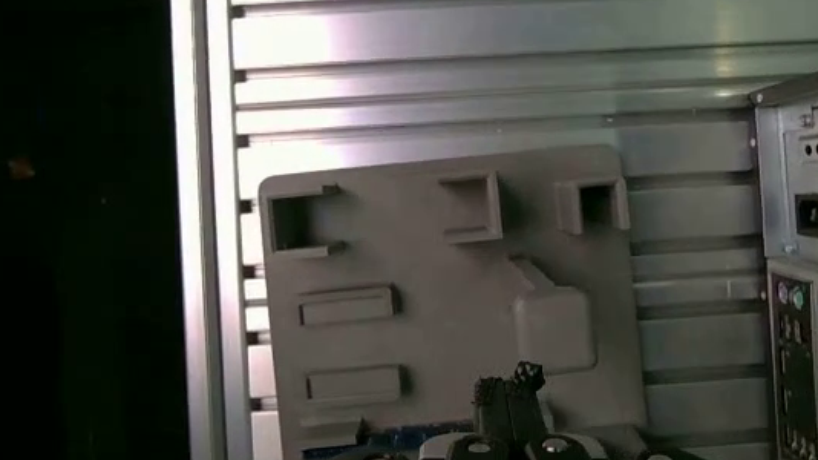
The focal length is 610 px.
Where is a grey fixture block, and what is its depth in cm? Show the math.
Position in the image: (423, 252)
Endpoints: (270, 326), (634, 286)
Span in the image = √((634 - 270)² + (326 - 286)²) = 366 px
Real span ≈ 21.8 cm
Depth = focal length · real span / span in the image = 610 · 21.8 / 366 = 36.3 cm
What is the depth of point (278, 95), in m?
0.369
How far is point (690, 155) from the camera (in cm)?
37.2
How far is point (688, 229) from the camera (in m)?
0.372
